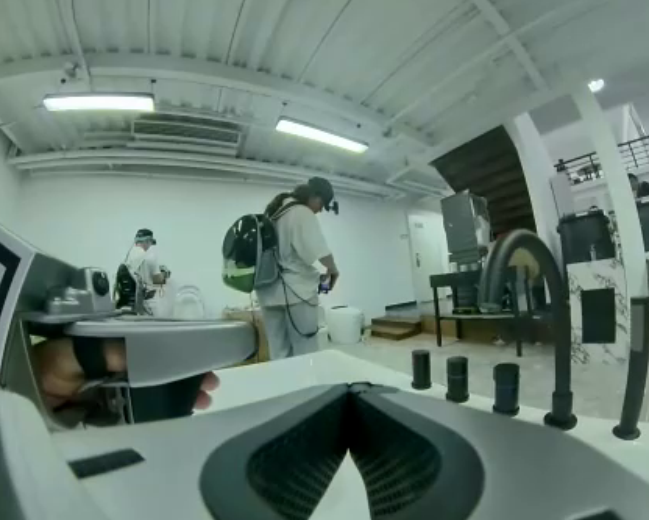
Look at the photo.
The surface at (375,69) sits 76 in from the camera.
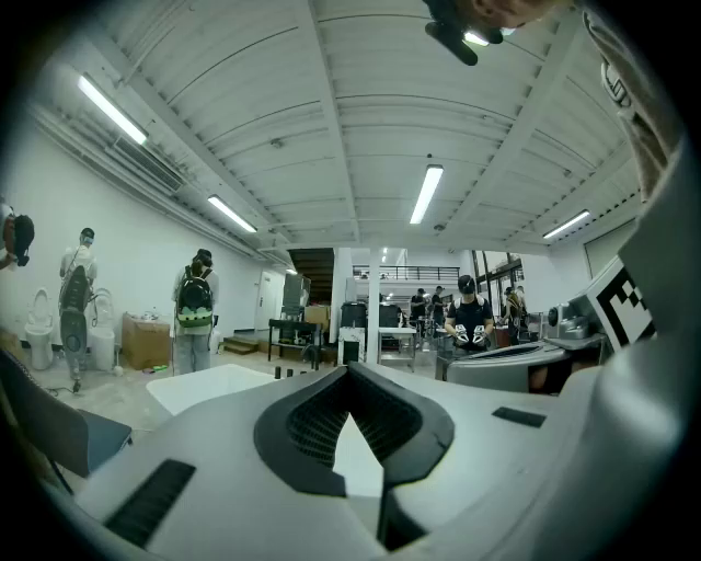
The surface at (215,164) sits 61 in from the camera.
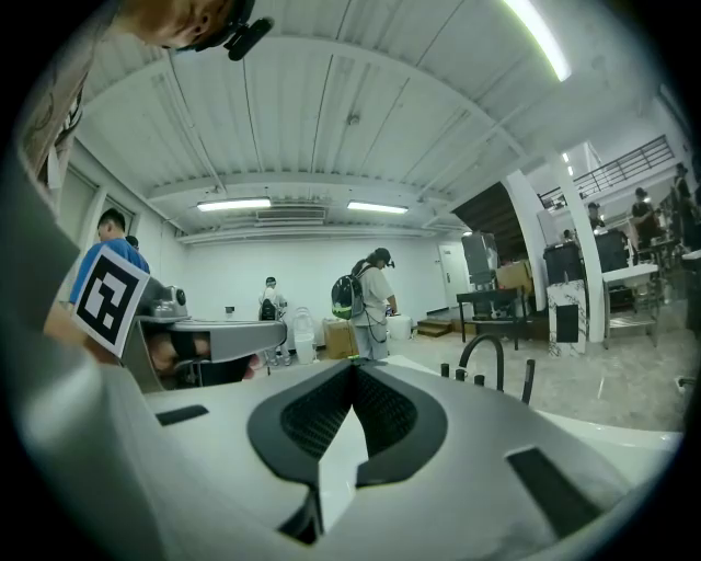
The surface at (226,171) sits 68 in from the camera.
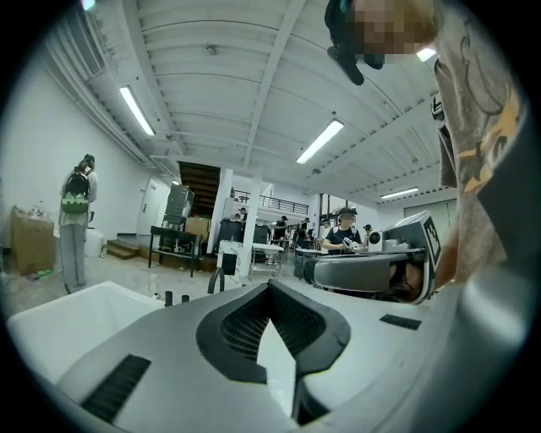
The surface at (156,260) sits 90 in from the camera.
